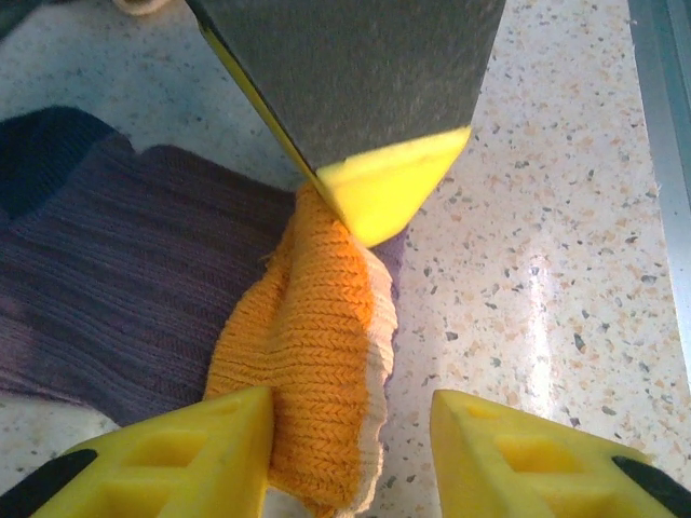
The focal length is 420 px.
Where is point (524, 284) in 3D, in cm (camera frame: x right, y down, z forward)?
(5.6, 0.8, 13.2)

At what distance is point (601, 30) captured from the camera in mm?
178

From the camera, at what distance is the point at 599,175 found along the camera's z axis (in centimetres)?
14.8

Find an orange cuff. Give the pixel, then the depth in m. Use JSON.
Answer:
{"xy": [314, 357], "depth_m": 0.089}

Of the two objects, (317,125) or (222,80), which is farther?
(222,80)

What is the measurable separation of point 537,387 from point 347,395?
67 mm

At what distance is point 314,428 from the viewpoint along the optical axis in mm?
81

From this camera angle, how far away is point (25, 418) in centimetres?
11.8

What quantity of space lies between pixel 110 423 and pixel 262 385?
0.196ft

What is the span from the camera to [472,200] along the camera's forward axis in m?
0.14

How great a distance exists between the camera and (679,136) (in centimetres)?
15.5

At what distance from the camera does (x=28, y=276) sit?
0.437 ft

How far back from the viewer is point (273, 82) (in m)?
0.07

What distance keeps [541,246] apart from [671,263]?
0.135ft

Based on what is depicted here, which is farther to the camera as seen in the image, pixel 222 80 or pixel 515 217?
pixel 222 80

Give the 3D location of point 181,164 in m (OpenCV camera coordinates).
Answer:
(-0.059, -0.034, 0.150)

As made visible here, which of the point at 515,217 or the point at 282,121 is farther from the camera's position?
the point at 515,217

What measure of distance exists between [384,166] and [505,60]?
11.9 cm
